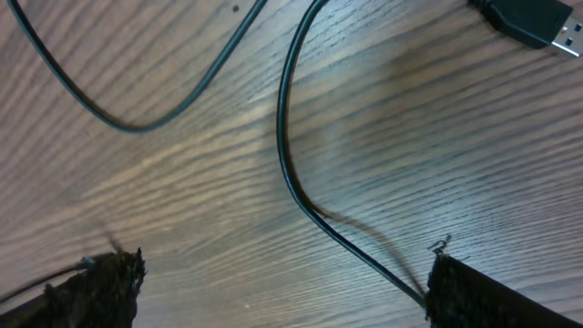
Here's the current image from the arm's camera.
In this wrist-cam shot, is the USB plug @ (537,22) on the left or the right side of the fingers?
right
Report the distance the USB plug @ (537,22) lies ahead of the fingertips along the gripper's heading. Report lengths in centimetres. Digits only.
6.0
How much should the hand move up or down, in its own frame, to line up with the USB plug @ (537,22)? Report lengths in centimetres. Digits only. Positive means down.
-7.3
